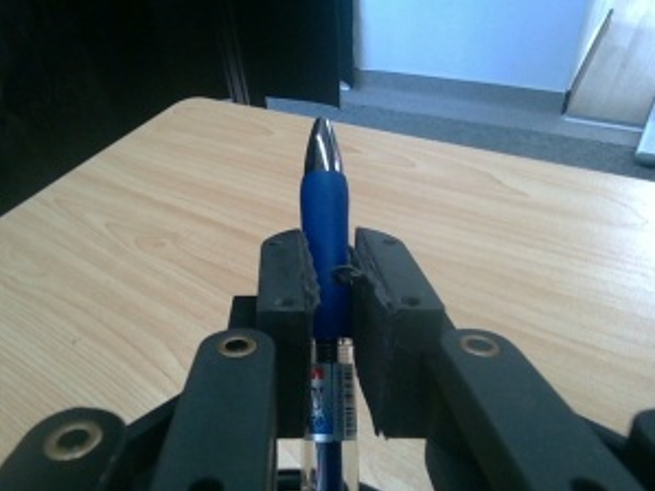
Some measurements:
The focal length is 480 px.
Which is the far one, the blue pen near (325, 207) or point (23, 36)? point (23, 36)
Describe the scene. A black gripper holds a blue pen with a shiny silver tip and a clear section between its two jaws. Behind it is a light wooden table. A dark area, a grey floor and a pale wall are visible in the background.
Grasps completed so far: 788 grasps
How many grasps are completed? 788 grasps have been completed so far.
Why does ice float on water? Ice floats because it is less dense than liquid water.
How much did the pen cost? The photo doesn't show what the pen cost, so I can't tell.
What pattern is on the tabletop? The tabletop has a light wood-grain pattern.
